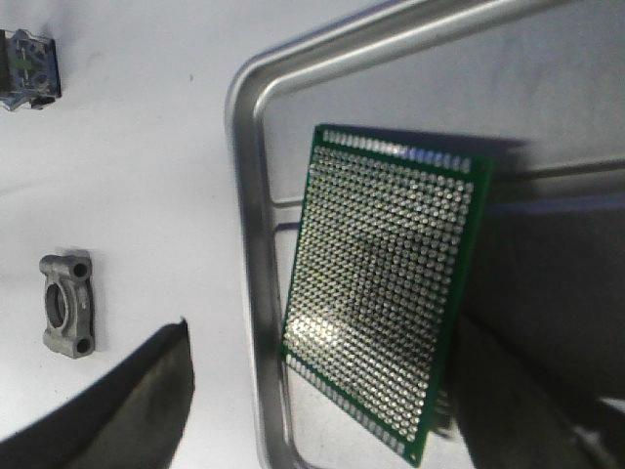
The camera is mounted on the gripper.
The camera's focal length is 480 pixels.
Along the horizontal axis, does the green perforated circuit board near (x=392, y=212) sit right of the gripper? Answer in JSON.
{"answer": true}

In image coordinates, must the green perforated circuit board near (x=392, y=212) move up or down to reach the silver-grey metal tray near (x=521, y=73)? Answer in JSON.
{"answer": "up"}

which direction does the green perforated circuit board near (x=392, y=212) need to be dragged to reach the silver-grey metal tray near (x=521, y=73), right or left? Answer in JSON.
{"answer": "right"}

